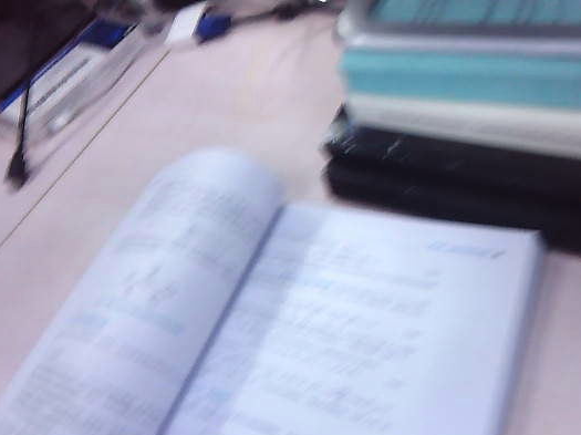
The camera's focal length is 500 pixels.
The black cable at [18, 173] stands 1.2 inches high.
